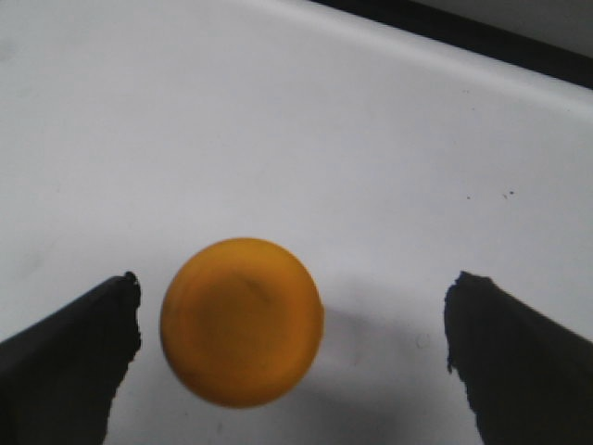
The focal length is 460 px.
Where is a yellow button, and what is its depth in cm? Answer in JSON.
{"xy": [242, 314], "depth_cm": 10.7}
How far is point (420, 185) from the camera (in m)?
0.205
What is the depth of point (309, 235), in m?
0.193
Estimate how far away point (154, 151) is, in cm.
19.7
